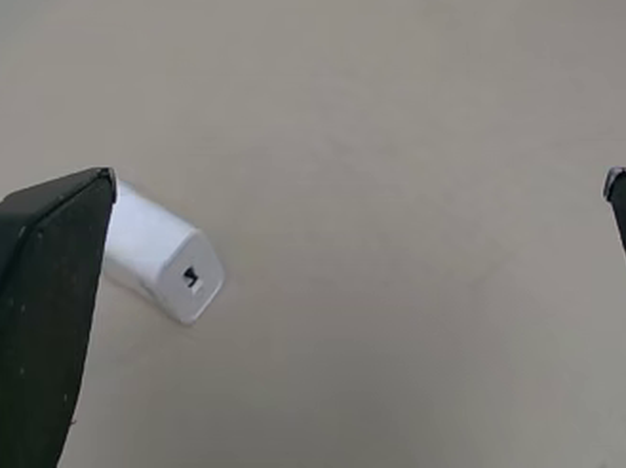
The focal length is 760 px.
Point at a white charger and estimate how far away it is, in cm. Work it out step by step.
Position in the image: (158, 253)
Opposite edges: (135, 290), (180, 219)
Apparent span = sqrt((180 - 135)**2 + (290 - 219)**2) = 84 px
Physical span ~ 2.7 cm
Distance = focal length * physical span / apparent span = 760 * 2.7 / 84 = 24.4 cm
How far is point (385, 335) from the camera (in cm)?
23.1
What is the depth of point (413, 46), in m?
0.30
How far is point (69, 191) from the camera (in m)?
0.09
